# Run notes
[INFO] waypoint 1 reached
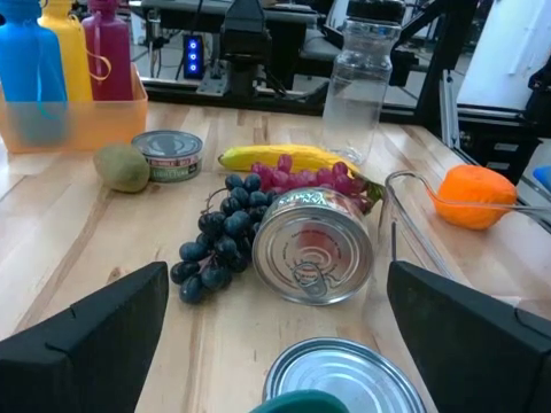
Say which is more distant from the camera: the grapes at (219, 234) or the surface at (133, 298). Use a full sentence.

Comparing the grapes at (219, 234) with the surface at (133, 298), the object at greater depth is the grapes at (219, 234).

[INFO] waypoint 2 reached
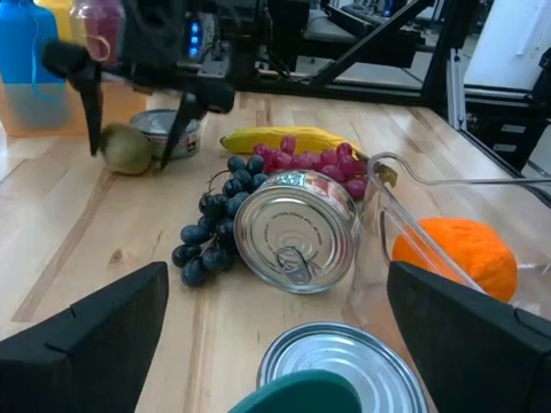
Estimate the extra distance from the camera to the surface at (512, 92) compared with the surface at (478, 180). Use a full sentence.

Taking the surface at (478, 180) as the reference, the surface at (512, 92) is farther away by 30.1 centimeters.

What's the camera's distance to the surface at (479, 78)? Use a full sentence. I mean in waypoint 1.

Seen from the camera, the surface at (479, 78) lies at a depth of 304.5 centimeters.

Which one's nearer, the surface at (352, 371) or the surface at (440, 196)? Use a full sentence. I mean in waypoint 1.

Between the surface at (352, 371) and the surface at (440, 196), the one that comes first in depth is the surface at (352, 371).

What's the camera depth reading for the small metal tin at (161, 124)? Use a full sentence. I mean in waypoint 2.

In camera coordinates, the small metal tin at (161, 124) has a depth of 43.1 centimeters.

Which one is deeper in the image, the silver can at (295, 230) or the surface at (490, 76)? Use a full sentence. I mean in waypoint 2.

Comparing the silver can at (295, 230) and the surface at (490, 76), the more distant object is the surface at (490, 76).

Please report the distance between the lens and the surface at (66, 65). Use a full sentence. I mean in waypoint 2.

From where the picture was taken, the surface at (66, 65) is about 32.8 centimeters away.

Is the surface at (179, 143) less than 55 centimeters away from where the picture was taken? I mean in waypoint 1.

yes

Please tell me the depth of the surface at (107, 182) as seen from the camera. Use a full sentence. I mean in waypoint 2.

From the lens, the surface at (107, 182) is about 37.3 centimeters away.

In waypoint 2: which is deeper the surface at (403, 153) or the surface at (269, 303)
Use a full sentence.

Of the surface at (403, 153) and the surface at (269, 303), the more distant from the viewpoint is the surface at (403, 153).

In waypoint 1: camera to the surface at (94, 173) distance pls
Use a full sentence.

Looking through the camera, the surface at (94, 173) is about 41.9 centimeters away.

